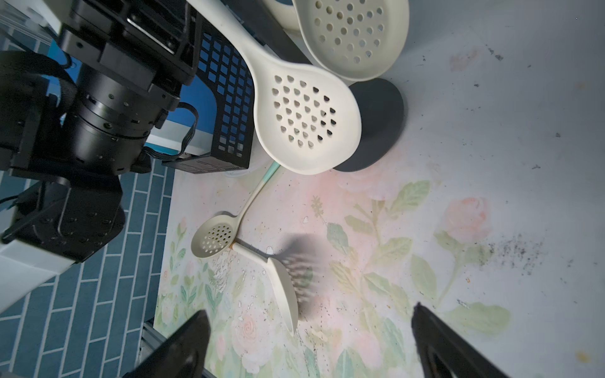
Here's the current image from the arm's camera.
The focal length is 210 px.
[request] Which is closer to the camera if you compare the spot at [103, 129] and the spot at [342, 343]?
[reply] the spot at [103, 129]
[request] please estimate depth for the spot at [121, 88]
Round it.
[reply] 15cm
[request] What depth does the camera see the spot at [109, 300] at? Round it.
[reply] 62cm
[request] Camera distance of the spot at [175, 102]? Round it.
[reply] 17cm
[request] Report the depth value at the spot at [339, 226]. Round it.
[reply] 33cm
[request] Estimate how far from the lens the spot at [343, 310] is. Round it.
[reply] 30cm
